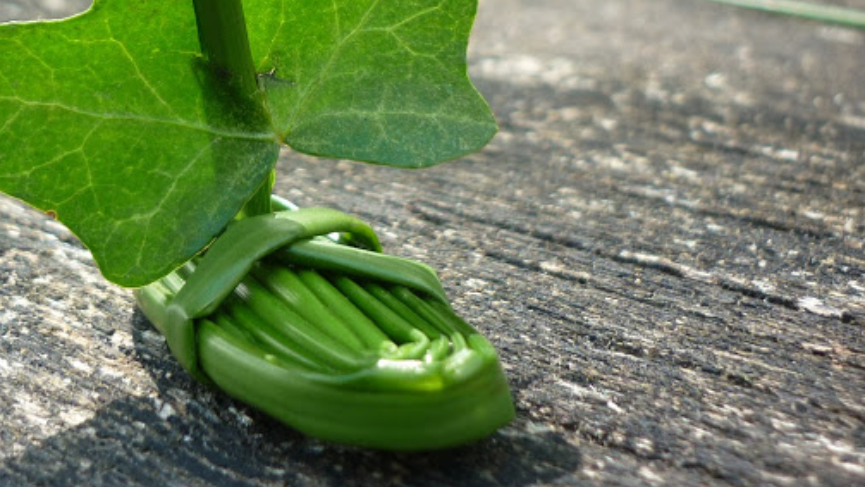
Query: What's the range from the camera to the green knot (cm)? Tell me briefly.
Result: It's about 17.6 centimetres away.
Query: Can you tell me which is farther away, point (547, 245) or point (224, 109)? Tell me briefly.
Result: That would be point (547, 245).
Query: For this image, determine the depth of the leaf sail at (143, 50). Measure in cm. Tell me briefly.
Result: Depth: 18.7 centimetres.
Query: Estimate the camera's range to point (282, 382). Measure in cm. Tell me briefly.
Result: About 17.3 centimetres.
Query: If you stretched a string from the leaf sail at (143, 50) straight to the green knot at (329, 332), how long would it be (cm)? Tell me briefly.
Result: About 3.3 centimetres.
Query: Report the depth value at point (296, 238). Measure in cm. Tell me briefly.
Result: Around 18.3 centimetres.
